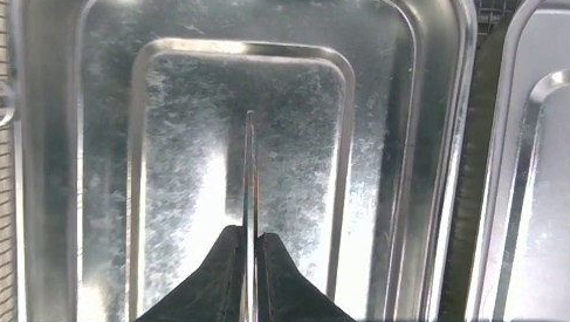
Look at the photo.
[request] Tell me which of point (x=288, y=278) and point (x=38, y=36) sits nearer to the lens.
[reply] point (x=288, y=278)
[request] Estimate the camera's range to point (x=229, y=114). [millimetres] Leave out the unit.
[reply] 216
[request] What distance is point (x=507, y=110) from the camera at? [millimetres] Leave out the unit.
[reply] 176
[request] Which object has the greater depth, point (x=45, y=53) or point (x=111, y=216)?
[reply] point (x=111, y=216)
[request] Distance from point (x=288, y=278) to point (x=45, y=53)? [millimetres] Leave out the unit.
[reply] 143
